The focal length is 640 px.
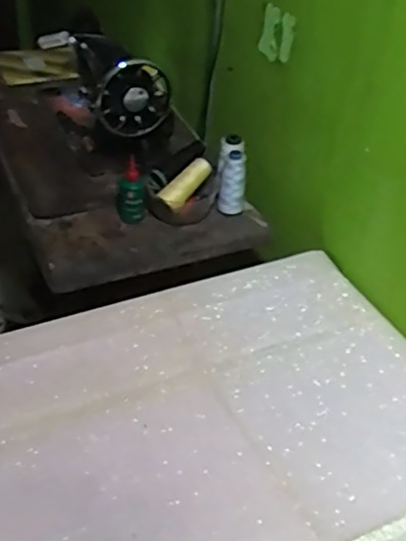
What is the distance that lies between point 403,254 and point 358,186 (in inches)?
4.50

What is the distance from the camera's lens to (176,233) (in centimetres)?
105.6

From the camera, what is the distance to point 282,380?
821 millimetres

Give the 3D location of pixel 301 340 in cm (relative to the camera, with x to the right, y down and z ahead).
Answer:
(13.2, 9.3, 86.7)

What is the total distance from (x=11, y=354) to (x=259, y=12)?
651 mm

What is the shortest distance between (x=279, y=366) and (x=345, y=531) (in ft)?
0.73

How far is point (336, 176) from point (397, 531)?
0.49 m

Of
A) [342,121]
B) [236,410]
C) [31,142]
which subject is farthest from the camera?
[31,142]

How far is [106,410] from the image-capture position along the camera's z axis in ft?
2.58

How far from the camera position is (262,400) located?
2.636 feet

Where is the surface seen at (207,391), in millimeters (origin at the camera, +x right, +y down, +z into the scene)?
(5, 152, 810)

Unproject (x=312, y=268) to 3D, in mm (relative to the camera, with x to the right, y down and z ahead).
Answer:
(167, -3, 983)

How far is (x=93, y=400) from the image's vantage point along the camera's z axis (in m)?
0.79

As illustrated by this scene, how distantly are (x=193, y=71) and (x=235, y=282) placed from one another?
62.8 centimetres

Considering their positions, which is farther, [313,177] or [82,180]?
[82,180]

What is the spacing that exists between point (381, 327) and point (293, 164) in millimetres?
304

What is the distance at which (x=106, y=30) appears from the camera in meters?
1.24

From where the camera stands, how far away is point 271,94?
106.0 cm

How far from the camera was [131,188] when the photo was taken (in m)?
1.03

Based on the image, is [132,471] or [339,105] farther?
[339,105]

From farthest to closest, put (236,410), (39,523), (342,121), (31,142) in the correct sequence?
(31,142) → (342,121) → (236,410) → (39,523)

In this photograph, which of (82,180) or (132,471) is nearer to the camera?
(132,471)

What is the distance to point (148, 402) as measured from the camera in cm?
79.0
